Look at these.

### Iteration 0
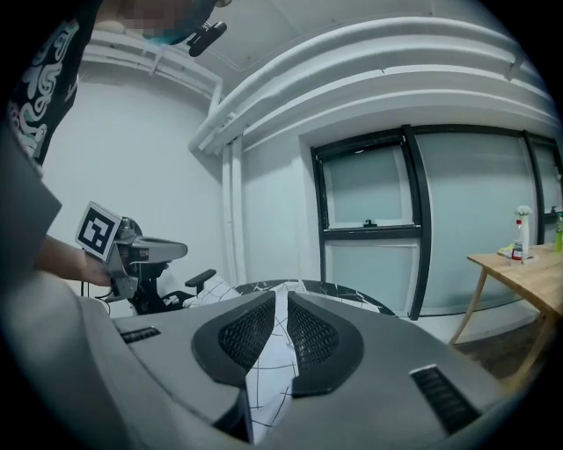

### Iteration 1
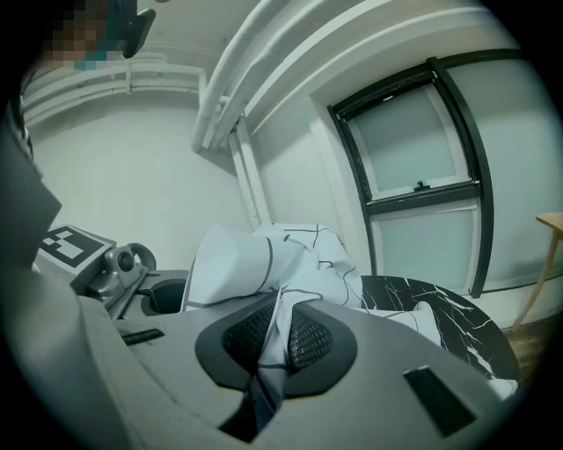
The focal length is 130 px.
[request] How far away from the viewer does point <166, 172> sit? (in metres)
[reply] Its depth is about 1.004 meters.
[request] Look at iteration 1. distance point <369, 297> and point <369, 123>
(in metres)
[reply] About 1.148 meters, straight-line.
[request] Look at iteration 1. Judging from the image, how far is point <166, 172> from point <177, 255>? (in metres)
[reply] That's roughly 0.800 meters.
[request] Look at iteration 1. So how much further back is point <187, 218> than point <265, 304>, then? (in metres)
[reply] That's about 1.023 meters.
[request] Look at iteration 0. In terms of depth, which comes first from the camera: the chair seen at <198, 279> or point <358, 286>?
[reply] That's the chair seen at <198, 279>.
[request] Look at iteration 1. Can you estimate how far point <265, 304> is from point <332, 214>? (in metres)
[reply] Close to 0.875 meters.
